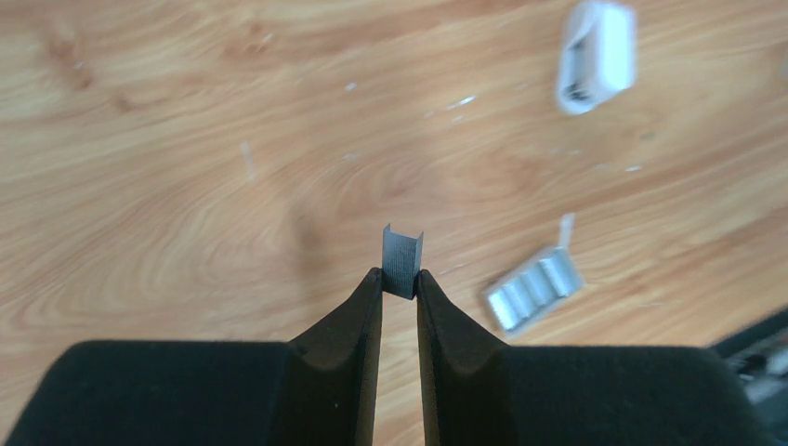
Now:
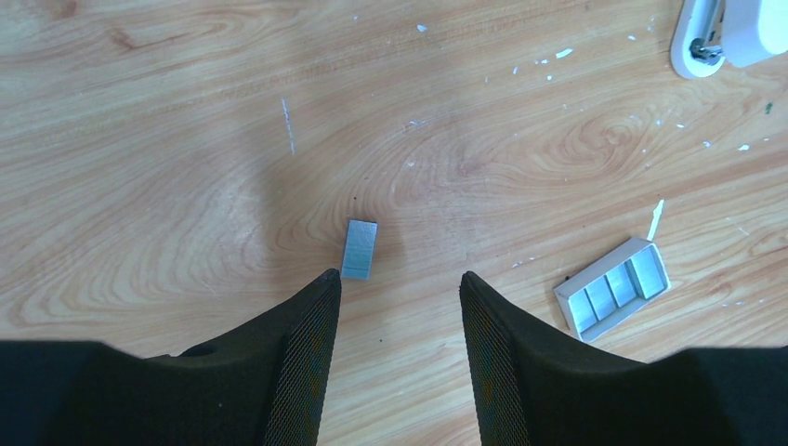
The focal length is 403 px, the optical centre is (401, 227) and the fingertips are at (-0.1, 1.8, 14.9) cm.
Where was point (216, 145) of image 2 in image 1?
[190, 177]
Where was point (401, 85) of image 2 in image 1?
[337, 128]
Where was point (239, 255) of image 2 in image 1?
[205, 267]
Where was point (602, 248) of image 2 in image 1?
[521, 256]
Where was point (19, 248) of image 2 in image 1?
[28, 263]
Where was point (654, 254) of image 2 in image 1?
[564, 260]
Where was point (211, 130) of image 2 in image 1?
[187, 166]
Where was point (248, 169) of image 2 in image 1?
[215, 196]
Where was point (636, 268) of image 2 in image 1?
[551, 273]
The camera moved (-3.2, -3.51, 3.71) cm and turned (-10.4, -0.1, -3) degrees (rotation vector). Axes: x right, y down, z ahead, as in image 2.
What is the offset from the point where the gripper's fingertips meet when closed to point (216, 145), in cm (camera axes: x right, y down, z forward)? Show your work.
Match in image 1: (190, 177)
Lens distortion: small
Corrected for the turn = (190, 177) rotated by (10.4, 0.1, 3) degrees = (187, 89)
Disparity in y = 89 - 145 = -56 px
Pixels from centre = 89 - 227 = -138 px
Depth = (focal length · move down - pixels from centre · move ahead) / disparity = (403 · (-3.51) - (-138) · 3.71) / (-56) = (-1414.53 - (-511.98)) / (-56) = -902.55 / (-56) = 16.1 cm
Right of the camera = (x - centre x) · depth / focal length = (216 - 401) · 16.1 / 403 = -7.4 cm
Down from the camera = (y - centre y) · depth / focal length = (145 - 227) · 16.1 / 403 = -3.3 cm
Offset = (right, down, depth) - fingertips = (-7.4, -3.3, 16.1) - (-0.1, 1.8, 14.9) = (-7.3, -5.1, 1.2) cm
Would closing now pinch that exact spot? no
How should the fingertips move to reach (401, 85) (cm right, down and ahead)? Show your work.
Match in image 1: (337, 128)
Lens distortion: small
Corrected for the turn = (337, 128) rotated by (10.4, 0.1, 3) degrees = (341, 42)
Disparity in x = 341 - 401 = -60 px
Pixels from centre = 341 - 401 = -60 px
Depth = (focal length · move right - pixels from centre · move ahead) / disparity = (403 · (-3.2) - (-60) · 3.71) / (-60) = (-1289.6 - (-222.6)) / (-60) = -1067 / (-60) = 17.8 cm
Right of the camera = (x - centre x) · depth / focal length = (401 - 401) · 17.8 / 403 = 0.0 cm
Down from the camera = (y - centre y) · depth / focal length = (85 - 227) · 17.8 / 403 = -6.3 cm
Offset = (right, down, depth) - fingertips = (0.0, -6.3, 17.8) - (-0.1, 1.8, 14.9) = (0.1, -8.1, 2.9) cm
Would closing now pinch that exact spot? no
